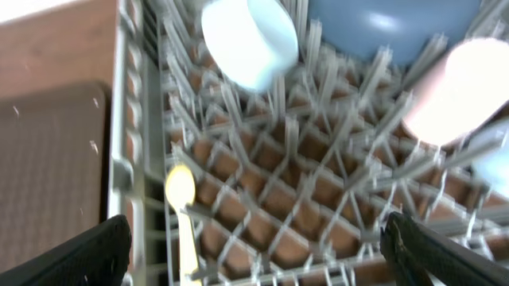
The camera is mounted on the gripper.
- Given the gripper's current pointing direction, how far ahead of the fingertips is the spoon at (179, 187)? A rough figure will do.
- around 162 mm
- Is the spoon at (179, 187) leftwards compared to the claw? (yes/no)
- yes
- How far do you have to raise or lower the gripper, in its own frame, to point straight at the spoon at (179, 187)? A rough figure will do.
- down by 91 mm
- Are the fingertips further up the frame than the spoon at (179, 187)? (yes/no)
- no
